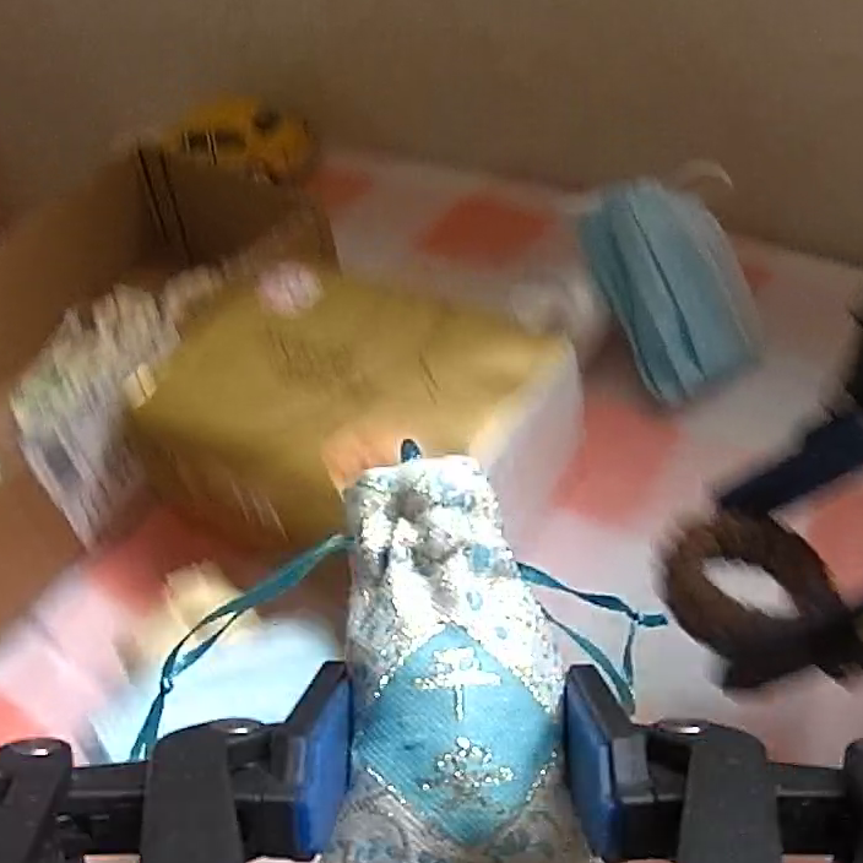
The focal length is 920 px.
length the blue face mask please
about 85 mm
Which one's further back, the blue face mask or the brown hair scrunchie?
the blue face mask
